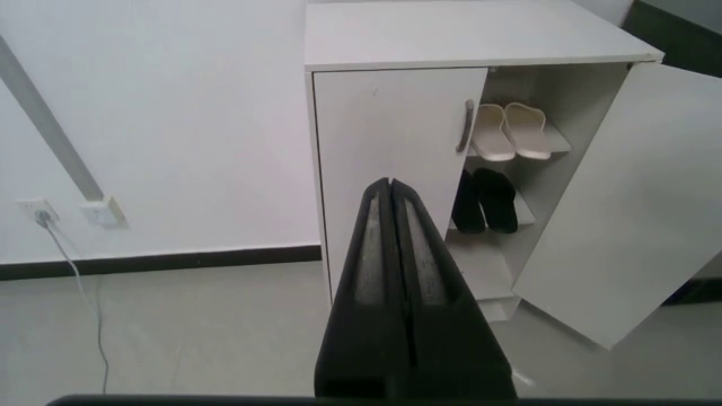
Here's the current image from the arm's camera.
Treated as a south-up map, would the black slipper located at 494,190 lie to the south of the handle located at 469,102?
A: no B: yes
Answer: A: no
Suppose a depth-based mist overlay is applied to the picture. Which of the handle located at 469,102 or the socket located at 34,204 would be hidden less by the mist?
A: the handle B: the socket
Answer: A: the handle
If the handle located at 469,102 rolls and bumps the socket located at 34,204, does the socket located at 34,204 get pushed left or right as the camera sees it?
A: left B: right
Answer: A: left
Viewed from the camera, which direction does the socket located at 34,204 move if it trades places with the black slipper located at 494,190: left or right?
A: right B: left
Answer: A: right
